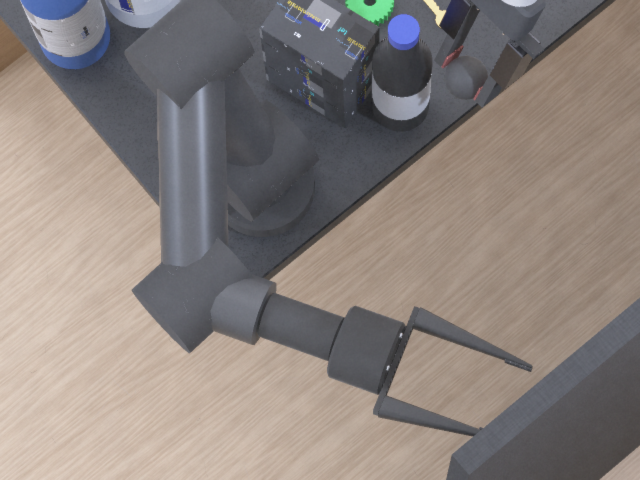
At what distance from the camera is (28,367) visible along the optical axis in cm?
317.1

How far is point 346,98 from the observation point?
7.232 feet

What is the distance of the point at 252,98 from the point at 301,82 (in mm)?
144

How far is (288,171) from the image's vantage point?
2.154 meters

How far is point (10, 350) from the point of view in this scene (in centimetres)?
317.8

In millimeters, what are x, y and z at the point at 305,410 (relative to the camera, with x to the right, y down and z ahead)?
(-21, 246, 3146)

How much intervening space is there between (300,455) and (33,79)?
70.0 centimetres

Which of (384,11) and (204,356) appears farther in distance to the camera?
(204,356)

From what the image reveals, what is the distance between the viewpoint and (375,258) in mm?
3200

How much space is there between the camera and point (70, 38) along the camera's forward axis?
2223 mm

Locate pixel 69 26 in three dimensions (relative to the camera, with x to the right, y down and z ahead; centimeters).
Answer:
(-25.2, -21.5, 219.2)

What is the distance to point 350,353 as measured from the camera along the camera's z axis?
6.613 ft

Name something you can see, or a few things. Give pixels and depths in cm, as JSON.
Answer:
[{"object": "ball", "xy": [465, 77], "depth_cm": 210.0}]

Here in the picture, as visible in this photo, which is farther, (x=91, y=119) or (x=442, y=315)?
(x=442, y=315)

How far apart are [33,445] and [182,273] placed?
1.173m

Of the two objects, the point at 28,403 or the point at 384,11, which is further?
the point at 28,403

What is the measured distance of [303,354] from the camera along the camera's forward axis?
3.167 metres

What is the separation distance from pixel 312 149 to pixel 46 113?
1184 mm
